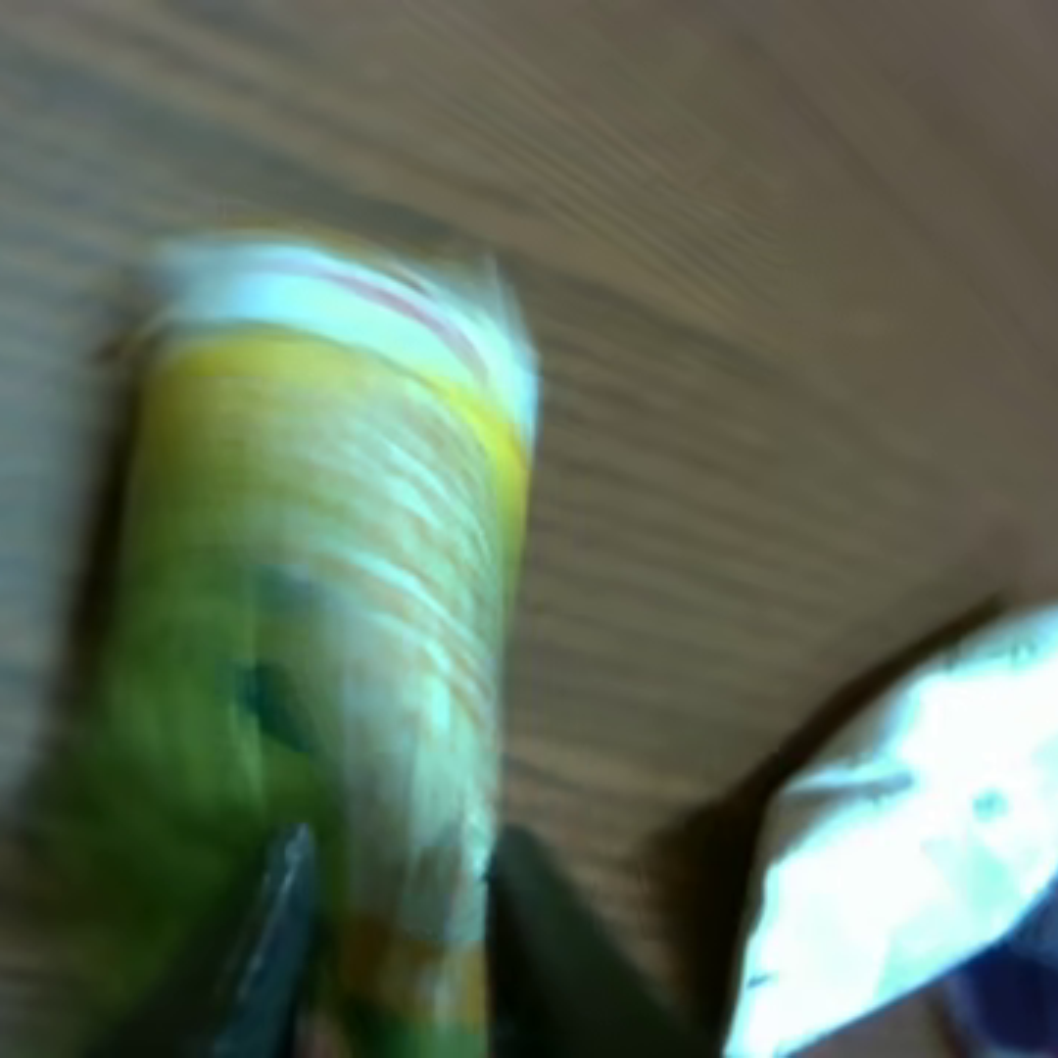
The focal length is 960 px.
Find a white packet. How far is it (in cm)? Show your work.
Pixel: (941, 806)
Opposite edges: (833, 738), (1016, 921)
Apparent size = √((1016 − 833)² + (921 − 738)²) = 259 px
True size ≈ 6.4 cm
Distance from the camera = focal length × true size ÷ apparent size = 960 × 6.4 ÷ 259 = 23.7 cm
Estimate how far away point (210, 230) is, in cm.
17.3
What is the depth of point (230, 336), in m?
0.137
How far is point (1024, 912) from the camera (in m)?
0.243
